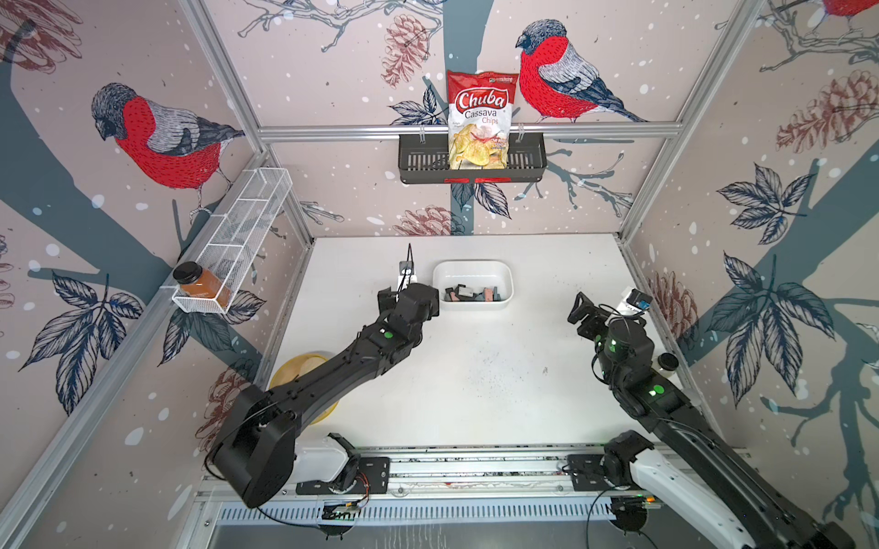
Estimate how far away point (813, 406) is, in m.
0.64
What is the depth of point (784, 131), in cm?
67.2
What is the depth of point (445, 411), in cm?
83.9
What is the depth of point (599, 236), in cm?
124.5
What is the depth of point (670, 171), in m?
1.02
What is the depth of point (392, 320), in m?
0.64
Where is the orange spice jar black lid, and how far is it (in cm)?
(194, 280), 60.4 cm
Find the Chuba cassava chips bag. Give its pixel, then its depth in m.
(479, 104), 0.865 m
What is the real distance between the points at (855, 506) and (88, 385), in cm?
128.5
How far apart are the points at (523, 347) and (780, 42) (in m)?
0.87
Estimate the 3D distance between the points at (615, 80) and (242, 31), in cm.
93.1
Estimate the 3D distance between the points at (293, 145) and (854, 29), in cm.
122.7
